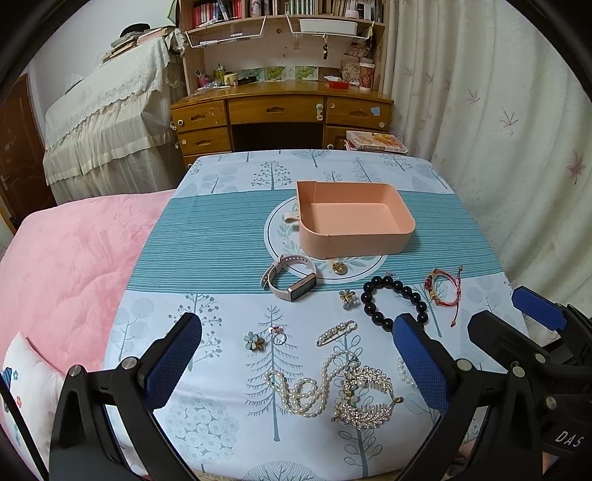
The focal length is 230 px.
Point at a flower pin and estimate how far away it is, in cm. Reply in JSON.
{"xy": [254, 341], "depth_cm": 24.2}
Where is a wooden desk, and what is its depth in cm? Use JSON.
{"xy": [281, 115], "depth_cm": 99.7}
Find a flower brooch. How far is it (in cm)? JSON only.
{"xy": [348, 298], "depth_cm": 27.3}
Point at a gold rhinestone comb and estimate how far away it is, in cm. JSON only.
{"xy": [366, 398], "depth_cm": 20.0}
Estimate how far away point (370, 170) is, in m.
0.493
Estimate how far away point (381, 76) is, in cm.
96.3
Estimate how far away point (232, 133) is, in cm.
109.4
